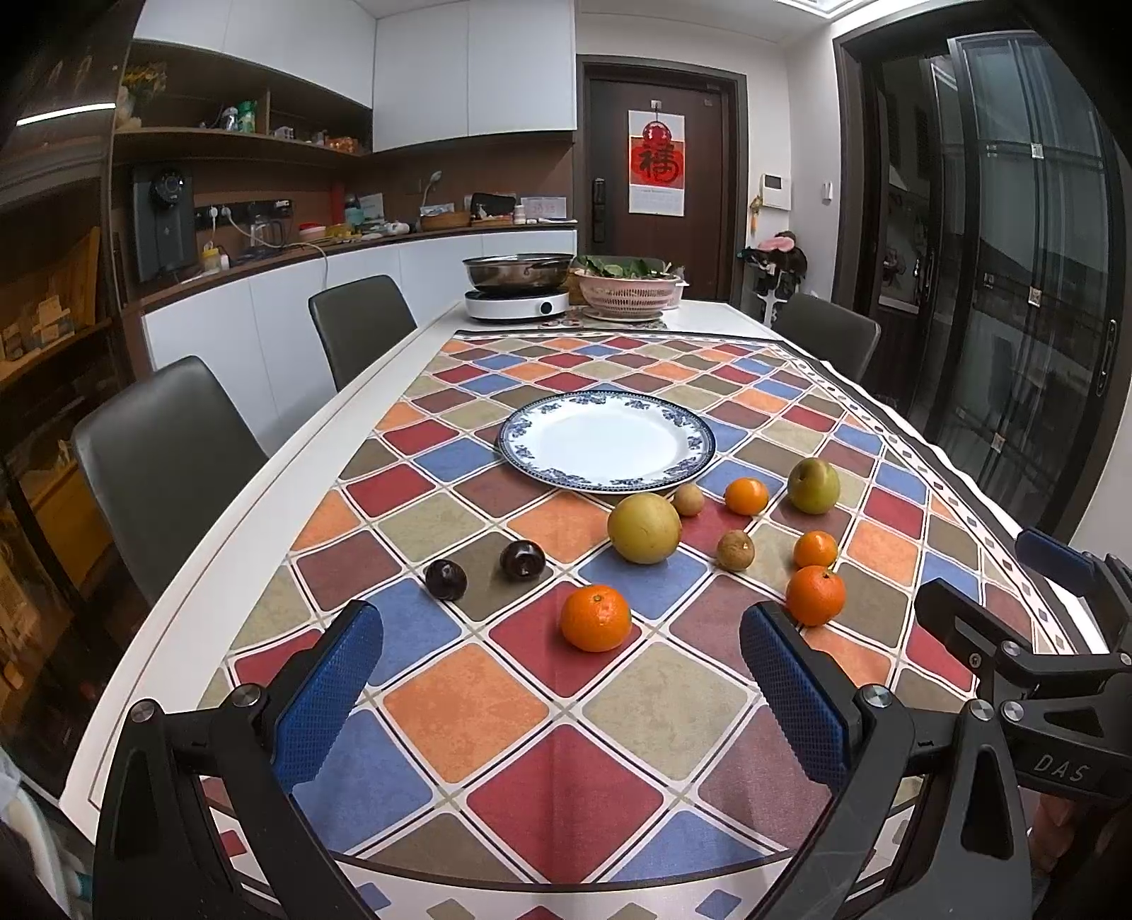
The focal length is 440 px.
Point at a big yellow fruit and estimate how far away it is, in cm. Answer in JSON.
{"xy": [642, 525], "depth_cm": 27.7}
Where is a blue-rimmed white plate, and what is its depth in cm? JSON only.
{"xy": [610, 442], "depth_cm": 44.4}
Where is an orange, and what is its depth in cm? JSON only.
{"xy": [595, 614], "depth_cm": 22.6}
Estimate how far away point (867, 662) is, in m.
0.21
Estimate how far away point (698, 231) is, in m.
2.21
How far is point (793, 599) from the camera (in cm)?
24.0
